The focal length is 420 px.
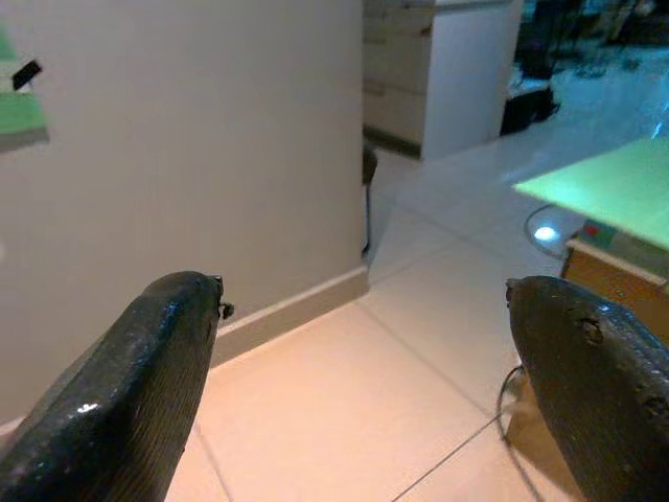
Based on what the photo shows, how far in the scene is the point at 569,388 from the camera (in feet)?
0.26

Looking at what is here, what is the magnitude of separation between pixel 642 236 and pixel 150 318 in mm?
601

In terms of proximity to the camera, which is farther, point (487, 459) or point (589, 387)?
point (487, 459)

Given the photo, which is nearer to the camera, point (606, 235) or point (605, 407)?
point (605, 407)

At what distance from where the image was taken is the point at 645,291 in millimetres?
553

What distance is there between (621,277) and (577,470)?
598 millimetres

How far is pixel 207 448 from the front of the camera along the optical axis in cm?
91.5

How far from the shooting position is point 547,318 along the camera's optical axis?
8.5 cm

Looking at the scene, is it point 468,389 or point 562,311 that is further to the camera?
point 468,389

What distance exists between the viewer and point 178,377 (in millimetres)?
72

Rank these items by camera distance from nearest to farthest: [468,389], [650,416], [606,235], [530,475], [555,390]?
[650,416]
[555,390]
[606,235]
[530,475]
[468,389]

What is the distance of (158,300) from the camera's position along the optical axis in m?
0.07

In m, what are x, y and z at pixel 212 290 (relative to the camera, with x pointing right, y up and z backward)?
(-0.028, -0.009, -0.095)

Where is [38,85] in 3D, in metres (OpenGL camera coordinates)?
(-0.466, 0.254, -0.657)

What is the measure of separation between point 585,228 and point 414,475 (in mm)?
593

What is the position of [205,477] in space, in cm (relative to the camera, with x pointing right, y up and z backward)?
(-26.9, -46.8, -86.5)

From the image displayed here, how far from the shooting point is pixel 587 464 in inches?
2.90

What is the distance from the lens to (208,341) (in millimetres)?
90

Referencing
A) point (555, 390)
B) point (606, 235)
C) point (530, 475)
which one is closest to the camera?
point (555, 390)

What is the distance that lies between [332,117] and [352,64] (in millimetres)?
124

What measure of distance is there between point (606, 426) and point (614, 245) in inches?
22.70

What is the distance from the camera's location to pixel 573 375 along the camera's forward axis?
76mm

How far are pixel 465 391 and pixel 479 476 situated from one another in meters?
0.20
